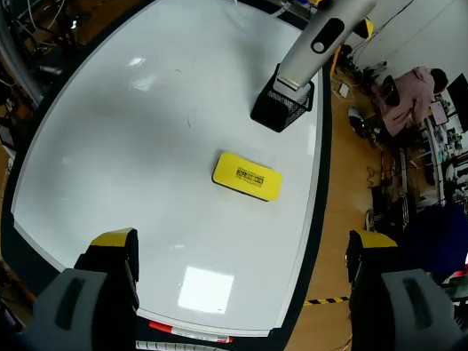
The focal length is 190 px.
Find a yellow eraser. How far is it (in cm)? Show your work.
Position in the image: (235, 173)
Edges: (217, 165), (279, 190)
Size in pixels = sqrt((279 - 217)^2 + (190 - 165)^2) = 67 px
Real size: about 10.9 cm
Depth = focal length * real size / size in pixels = 190 * 10.9 / 67 = 30.9 cm
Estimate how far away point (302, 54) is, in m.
0.218
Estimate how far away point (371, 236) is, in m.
0.068
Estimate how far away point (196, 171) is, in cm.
29.4
